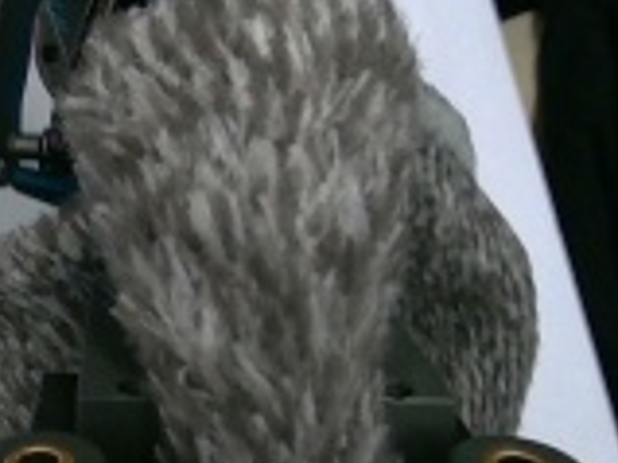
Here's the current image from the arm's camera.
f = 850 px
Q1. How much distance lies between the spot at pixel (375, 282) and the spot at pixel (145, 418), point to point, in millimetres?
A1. 25 millimetres

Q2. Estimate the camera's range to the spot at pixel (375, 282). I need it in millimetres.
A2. 80 millimetres

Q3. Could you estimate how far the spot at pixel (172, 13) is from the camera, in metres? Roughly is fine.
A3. 0.09 metres

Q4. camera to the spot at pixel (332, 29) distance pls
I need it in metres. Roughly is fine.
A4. 0.09 metres

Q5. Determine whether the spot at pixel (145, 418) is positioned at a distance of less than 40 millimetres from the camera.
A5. no

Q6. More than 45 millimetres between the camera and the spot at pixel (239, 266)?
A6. yes

